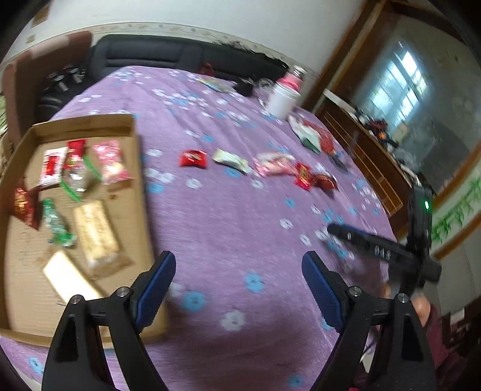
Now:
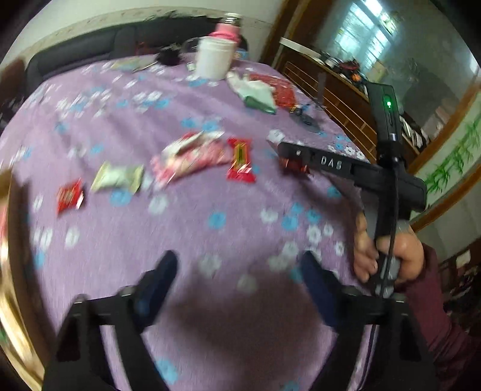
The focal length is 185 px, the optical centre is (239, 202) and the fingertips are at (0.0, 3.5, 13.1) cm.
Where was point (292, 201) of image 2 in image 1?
[328, 207]
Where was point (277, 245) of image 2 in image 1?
[320, 226]
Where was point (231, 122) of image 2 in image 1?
[295, 152]
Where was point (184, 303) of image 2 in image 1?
[271, 240]
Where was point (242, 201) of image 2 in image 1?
[302, 197]
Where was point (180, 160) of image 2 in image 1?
[270, 164]
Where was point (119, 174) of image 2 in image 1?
[236, 159]
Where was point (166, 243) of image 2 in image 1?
[263, 205]
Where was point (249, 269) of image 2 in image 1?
[306, 233]
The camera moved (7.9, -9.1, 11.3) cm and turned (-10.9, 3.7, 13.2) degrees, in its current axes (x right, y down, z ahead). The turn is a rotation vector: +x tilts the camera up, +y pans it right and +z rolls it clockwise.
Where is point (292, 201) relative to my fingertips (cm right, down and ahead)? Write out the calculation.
Same point in image 1: (328, 207)
Lens distortion: small
Corrected for the turn = (328, 207) rotated by (10.9, -3.7, -13.2) degrees = (310, 153)
Disparity in y = 153 − 201 = -48 px
Pixels from centre = 153 − 202 = -49 px
Depth = (focal length × move down − pixels from centre × move ahead) / disparity = (185 × (-9.1) − (-49) × 11.3) / (-48) = (-1683.5 − (-553.7)) / (-48) = -1129.8 / (-48) = 23.5 cm
Right of the camera ≈ 7.0 cm
Down from the camera ≈ -0.1 cm
Offset = (right, down, depth) − fingertips = (7.0, -0.1, 23.5) − (0.0, 3.5, 13.1) = (7.0, -3.6, 10.4) cm
Between the fingers? no
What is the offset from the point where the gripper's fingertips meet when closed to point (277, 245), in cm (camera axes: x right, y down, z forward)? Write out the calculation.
Same point in image 1: (320, 226)
Lens distortion: small
Corrected for the turn = (320, 226) rotated by (10.9, -3.7, -13.2) degrees = (306, 173)
Disparity in y = 173 − 245 = -72 px
Pixels from centre = 173 − 202 = -29 px
Depth = (focal length × move down − pixels from centre × move ahead) / disparity = (185 × (-9.1) − (-29) × 11.3) / (-72) = (-1683.5 − (-327.7)) / (-72) = -1355.8 / (-72) = 18.8 cm
Right of the camera ≈ 4.0 cm
Down from the camera ≈ 4.6 cm
Offset = (right, down, depth) − fingertips = (4.0, 4.6, 18.8) − (0.0, 3.5, 13.1) = (4.0, 1.1, 5.7) cm
Between the fingers? no
